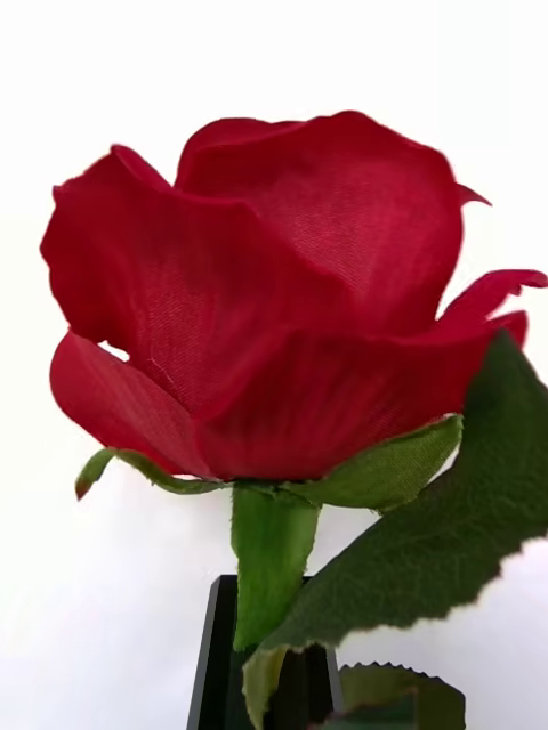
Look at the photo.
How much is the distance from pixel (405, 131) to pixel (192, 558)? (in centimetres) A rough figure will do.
21 centimetres.
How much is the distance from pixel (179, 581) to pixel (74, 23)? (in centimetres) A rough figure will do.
26 centimetres.
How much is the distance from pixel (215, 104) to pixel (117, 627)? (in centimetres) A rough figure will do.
22 centimetres.
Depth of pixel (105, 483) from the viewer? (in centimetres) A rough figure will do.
15 centimetres.
